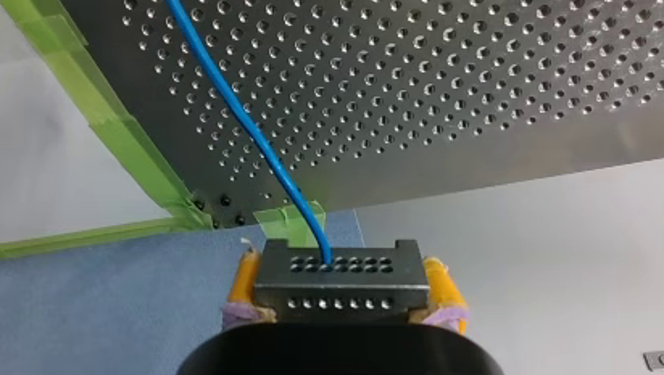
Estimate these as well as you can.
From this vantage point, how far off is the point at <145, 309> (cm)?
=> 67.2 cm.
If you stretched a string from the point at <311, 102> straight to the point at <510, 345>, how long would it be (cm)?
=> 58.4 cm.
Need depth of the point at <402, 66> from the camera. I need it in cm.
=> 35.3 cm.
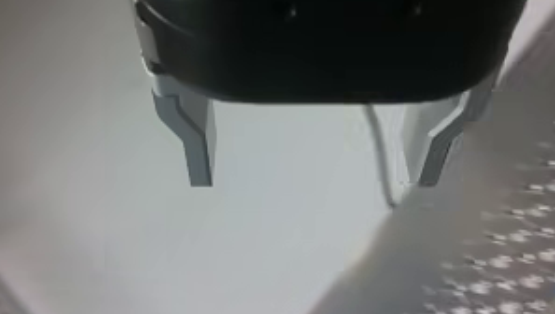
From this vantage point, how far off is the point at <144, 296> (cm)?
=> 114.5 cm.
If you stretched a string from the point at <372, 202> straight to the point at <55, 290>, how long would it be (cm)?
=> 69.1 cm.
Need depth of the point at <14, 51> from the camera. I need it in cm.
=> 152.7 cm.
